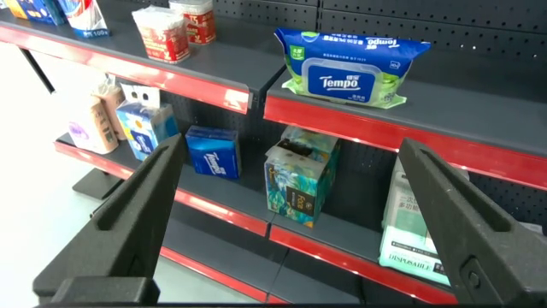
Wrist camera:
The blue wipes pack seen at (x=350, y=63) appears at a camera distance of 36.4 centimeters.
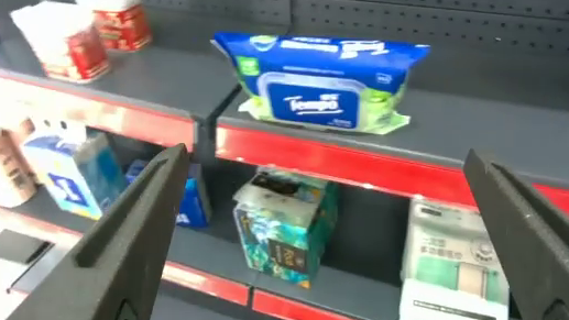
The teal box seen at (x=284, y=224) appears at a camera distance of 53.9 centimeters.
